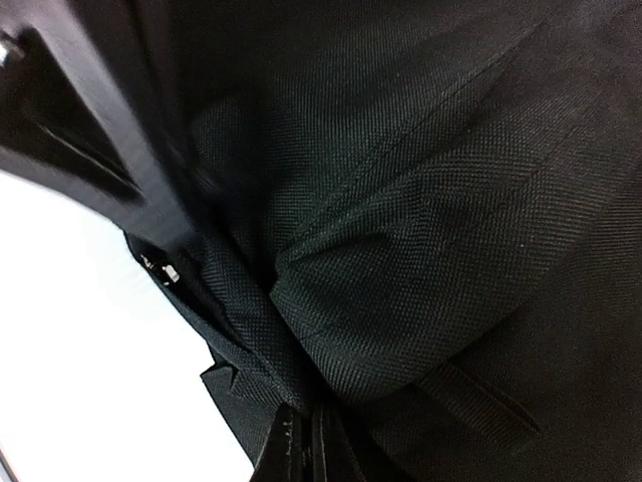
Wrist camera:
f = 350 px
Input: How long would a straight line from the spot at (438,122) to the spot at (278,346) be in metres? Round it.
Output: approximately 0.09 meters
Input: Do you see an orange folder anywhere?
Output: no
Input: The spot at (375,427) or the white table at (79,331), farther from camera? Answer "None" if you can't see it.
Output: the white table at (79,331)
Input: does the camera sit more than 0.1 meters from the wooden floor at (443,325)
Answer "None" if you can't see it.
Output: None
